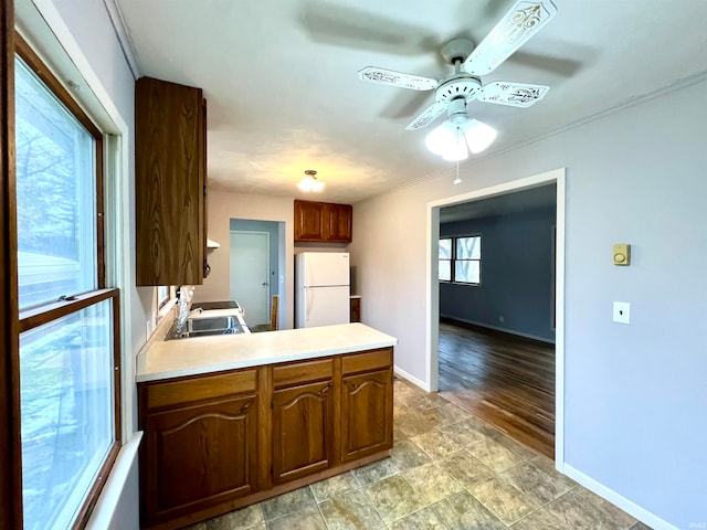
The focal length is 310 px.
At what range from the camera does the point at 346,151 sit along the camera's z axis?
2.54 m

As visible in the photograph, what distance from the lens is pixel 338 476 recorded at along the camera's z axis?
2004 mm

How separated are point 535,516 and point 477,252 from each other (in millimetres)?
5783

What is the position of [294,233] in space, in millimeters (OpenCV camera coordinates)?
(-868, -462, 4512)

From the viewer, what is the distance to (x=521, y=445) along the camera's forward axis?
7.72ft

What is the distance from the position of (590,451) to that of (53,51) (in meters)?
3.05

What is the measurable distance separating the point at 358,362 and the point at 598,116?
6.99 feet

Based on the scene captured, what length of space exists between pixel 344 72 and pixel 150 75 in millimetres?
951

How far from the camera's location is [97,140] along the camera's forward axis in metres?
1.19

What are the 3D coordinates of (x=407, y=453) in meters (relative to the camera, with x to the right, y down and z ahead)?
(0.39, 1.38, 2.26)

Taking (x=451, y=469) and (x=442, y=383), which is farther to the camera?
(x=442, y=383)

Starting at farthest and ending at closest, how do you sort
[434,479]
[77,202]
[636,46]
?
[434,479] > [636,46] > [77,202]

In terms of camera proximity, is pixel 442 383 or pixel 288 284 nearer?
pixel 442 383

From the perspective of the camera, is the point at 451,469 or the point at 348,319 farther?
the point at 348,319

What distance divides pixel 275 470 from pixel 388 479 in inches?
28.7

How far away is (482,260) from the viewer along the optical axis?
6.79 metres

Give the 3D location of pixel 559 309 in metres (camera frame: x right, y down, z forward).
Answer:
(1.41, 0.31, 2.10)

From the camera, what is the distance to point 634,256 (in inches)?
67.9

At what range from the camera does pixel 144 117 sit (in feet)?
5.00

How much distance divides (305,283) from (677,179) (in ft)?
11.7

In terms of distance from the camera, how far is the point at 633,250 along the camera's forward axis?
1.73 m

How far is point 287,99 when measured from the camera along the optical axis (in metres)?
1.72

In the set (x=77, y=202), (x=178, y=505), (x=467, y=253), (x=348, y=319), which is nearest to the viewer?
(x=77, y=202)
